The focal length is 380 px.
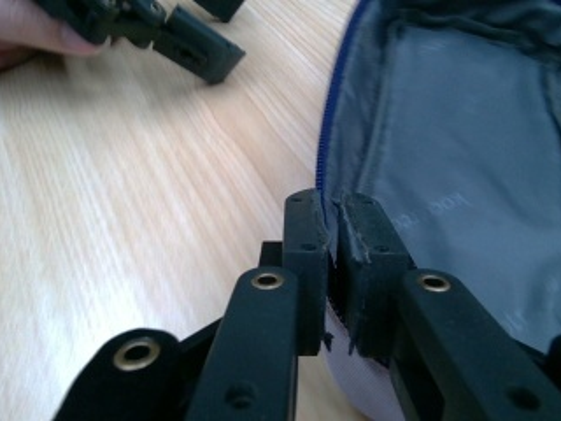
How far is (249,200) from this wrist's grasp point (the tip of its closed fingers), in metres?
0.060

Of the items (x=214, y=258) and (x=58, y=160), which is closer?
(x=214, y=258)

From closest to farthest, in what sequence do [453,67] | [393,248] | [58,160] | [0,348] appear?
1. [393,248]
2. [0,348]
3. [58,160]
4. [453,67]

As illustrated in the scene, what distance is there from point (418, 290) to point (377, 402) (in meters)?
0.050

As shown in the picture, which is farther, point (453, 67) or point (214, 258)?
point (453, 67)

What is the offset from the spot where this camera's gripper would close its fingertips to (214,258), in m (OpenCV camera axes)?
(-0.039, 0.012, 0.038)

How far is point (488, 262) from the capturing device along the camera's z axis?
134 millimetres

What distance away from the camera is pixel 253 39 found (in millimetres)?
232

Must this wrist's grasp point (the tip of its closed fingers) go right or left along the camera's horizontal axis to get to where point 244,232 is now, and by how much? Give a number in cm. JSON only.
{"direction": "left", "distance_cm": 2.8}

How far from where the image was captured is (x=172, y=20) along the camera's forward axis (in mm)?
178

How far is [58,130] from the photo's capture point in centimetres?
19.0

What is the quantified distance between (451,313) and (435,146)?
131mm

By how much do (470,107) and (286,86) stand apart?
9.6 centimetres

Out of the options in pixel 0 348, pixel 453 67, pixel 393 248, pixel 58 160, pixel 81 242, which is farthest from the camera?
pixel 453 67

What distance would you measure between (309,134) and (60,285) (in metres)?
0.124

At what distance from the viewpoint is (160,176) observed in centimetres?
17.3

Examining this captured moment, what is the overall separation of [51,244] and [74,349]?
1.80 inches

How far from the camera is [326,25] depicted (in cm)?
24.0

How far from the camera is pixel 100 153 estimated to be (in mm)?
181

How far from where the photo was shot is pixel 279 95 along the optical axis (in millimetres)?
203

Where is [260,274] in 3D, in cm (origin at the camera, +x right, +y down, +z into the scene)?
(-0.4, 1.2, 7.3)

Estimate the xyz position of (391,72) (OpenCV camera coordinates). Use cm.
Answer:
(5.9, -7.3, 20.0)

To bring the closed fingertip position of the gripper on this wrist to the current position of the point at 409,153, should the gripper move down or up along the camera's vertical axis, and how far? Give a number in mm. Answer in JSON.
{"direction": "up", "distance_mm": 33}

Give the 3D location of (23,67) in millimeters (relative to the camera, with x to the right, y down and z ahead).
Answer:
(-143, -79, 217)

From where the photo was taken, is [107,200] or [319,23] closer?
[107,200]

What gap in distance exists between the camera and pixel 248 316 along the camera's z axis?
63 millimetres

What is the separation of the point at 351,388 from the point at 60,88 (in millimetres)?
205
